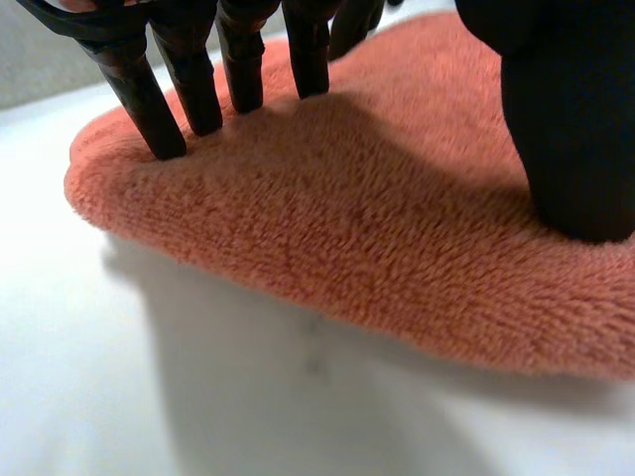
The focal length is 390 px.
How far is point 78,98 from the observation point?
1.859 feet

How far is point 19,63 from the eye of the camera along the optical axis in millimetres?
561

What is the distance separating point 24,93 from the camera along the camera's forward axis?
57.9cm

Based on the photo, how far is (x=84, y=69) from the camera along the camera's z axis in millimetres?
603

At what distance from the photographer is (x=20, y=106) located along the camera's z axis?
22.38 inches
